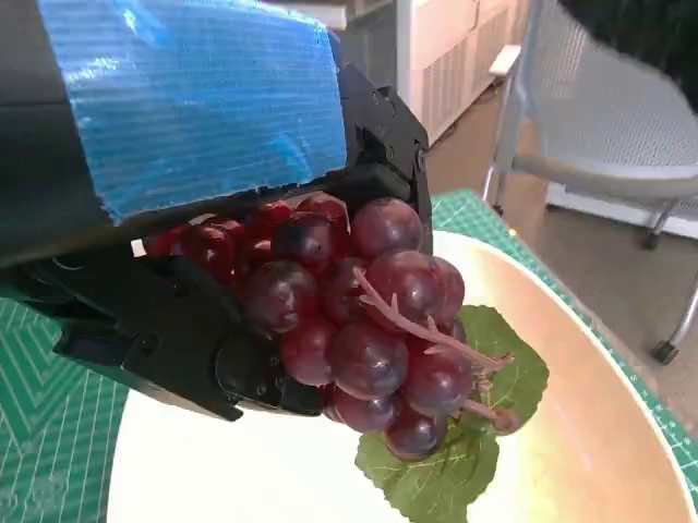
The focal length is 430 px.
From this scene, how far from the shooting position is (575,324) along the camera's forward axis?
23.7 cm

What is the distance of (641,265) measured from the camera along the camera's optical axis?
1.40m

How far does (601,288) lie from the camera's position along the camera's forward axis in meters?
1.34

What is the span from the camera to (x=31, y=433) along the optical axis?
31.5 cm

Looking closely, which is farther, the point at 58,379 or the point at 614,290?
the point at 614,290

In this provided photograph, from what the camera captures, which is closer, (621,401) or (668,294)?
(621,401)

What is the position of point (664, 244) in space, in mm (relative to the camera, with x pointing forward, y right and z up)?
(1460, 1093, 68)

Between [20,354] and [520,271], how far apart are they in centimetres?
41.7

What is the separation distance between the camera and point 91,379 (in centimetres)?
34.7

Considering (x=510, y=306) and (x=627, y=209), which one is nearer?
(x=510, y=306)

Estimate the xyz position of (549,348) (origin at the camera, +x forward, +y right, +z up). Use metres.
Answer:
(0.254, 0.120, -0.050)

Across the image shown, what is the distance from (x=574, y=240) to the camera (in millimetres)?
1522

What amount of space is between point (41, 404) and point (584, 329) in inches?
15.39

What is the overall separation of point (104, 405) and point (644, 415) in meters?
0.35

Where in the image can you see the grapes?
(359, 313)

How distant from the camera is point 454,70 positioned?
179.0 centimetres

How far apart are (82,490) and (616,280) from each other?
1.50m

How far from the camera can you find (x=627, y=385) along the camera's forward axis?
209 millimetres
